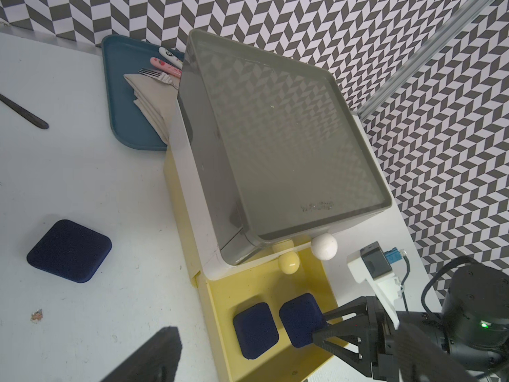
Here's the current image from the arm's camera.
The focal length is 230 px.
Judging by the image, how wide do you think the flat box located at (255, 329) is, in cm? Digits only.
5.9

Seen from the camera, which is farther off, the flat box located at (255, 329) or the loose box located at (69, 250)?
flat box

